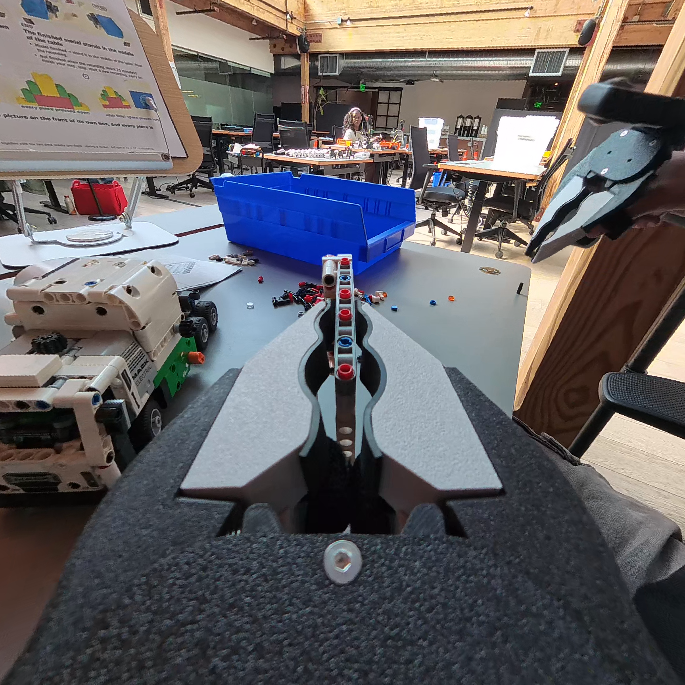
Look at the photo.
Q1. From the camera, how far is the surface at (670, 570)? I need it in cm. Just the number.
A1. 26.7

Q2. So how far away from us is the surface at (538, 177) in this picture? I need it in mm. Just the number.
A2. 2308

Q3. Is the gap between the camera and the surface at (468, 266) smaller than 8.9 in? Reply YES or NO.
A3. NO

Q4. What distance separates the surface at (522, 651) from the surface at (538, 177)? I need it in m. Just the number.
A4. 2.956

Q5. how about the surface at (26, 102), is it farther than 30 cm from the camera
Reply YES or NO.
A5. YES

